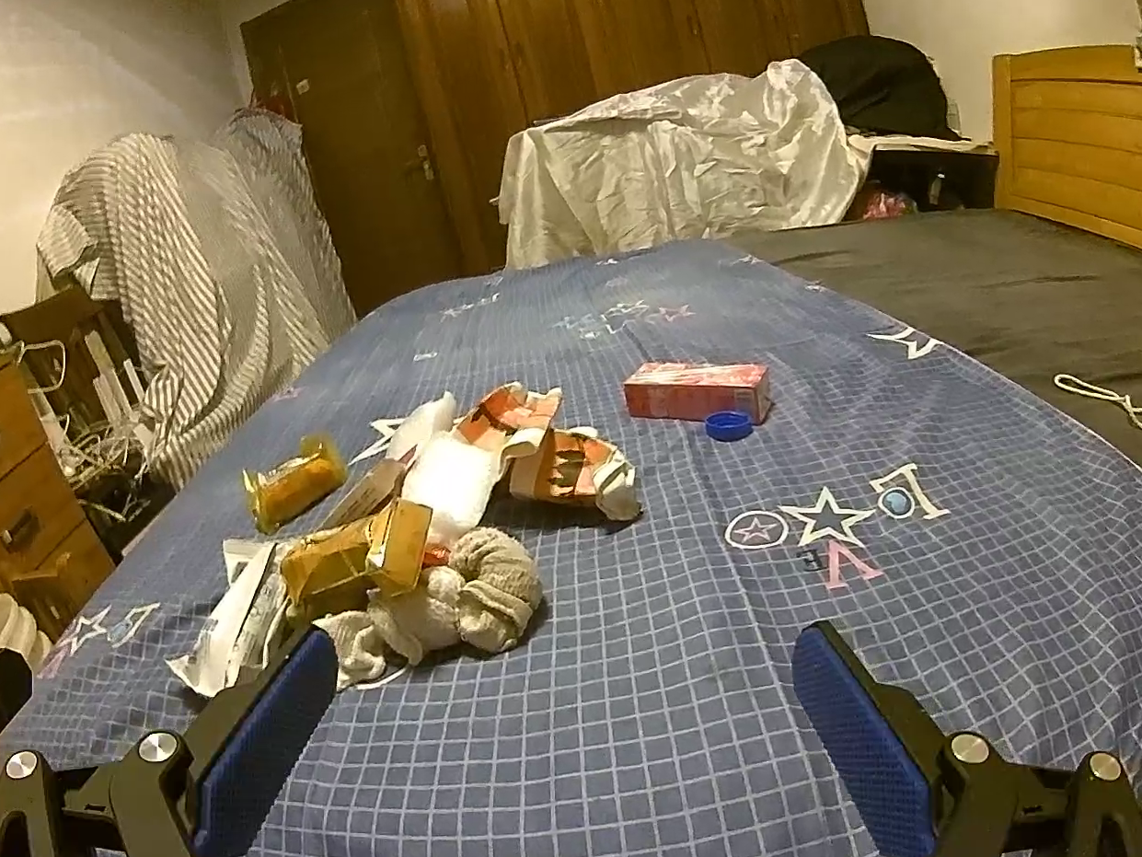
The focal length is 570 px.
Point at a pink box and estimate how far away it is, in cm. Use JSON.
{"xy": [697, 388], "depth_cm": 48.9}
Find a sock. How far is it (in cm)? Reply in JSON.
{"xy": [470, 592], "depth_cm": 28.9}
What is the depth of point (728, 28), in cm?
169.0
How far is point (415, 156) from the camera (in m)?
2.40
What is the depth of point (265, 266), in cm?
166.9
